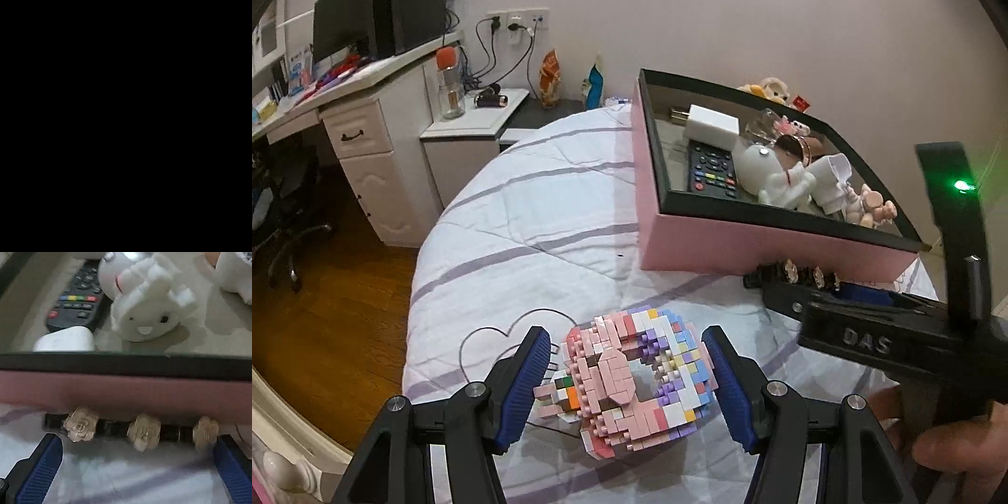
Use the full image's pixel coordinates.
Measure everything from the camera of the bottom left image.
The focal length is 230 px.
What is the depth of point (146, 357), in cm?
7.9
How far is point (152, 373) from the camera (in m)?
0.085
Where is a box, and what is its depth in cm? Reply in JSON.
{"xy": [178, 394], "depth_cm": 9.3}
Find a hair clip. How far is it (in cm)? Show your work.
Location: (138, 429)
Edge pixels: (141, 451), (145, 414)
Span in the image = √((145 - 141)² + (451 - 414)²) = 37 px
Physical span ≈ 1.8 cm
Distance = focal length × physical span / span in the image = 230 × 1.8 / 37 = 11.2 cm
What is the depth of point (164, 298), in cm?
11.8
